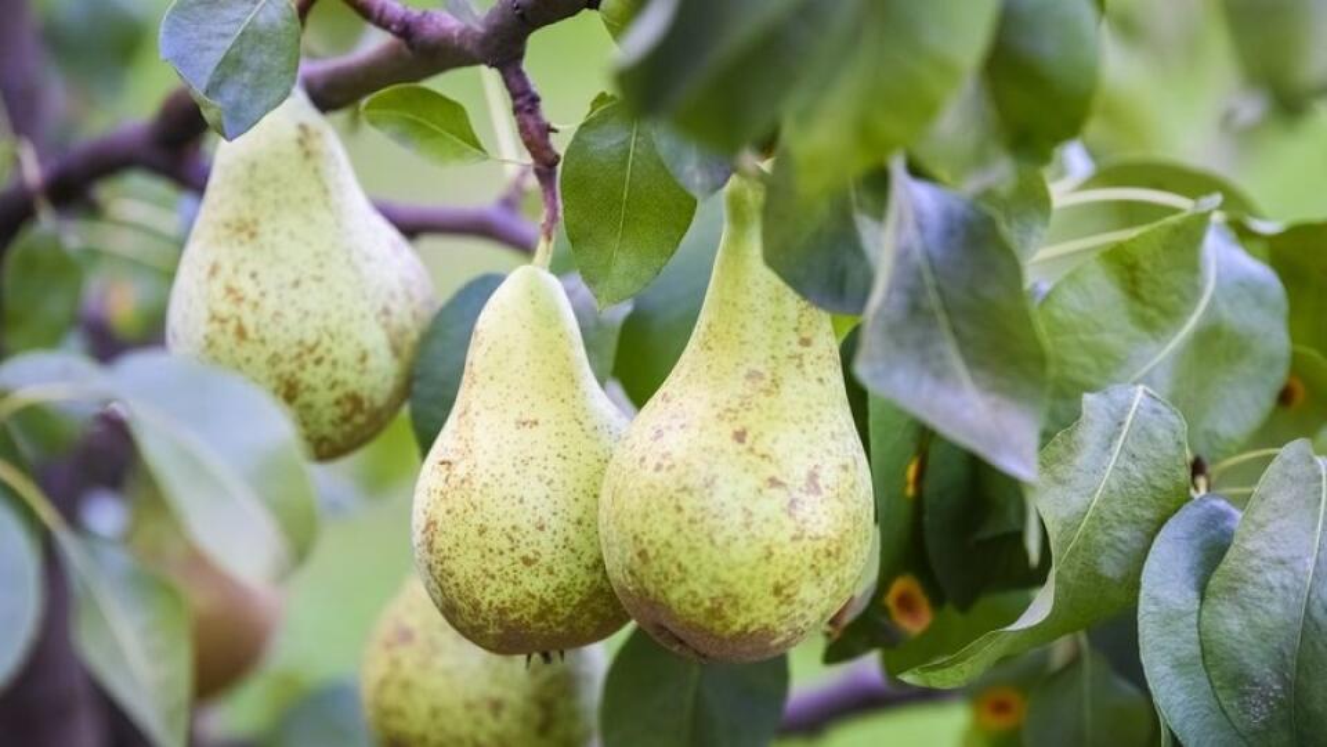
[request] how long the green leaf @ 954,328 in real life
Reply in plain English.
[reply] Judging from the image, the green leaf @ 954,328 is about 7.1 cm long.
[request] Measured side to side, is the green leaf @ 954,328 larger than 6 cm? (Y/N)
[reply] N
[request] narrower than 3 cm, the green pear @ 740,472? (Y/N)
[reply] N
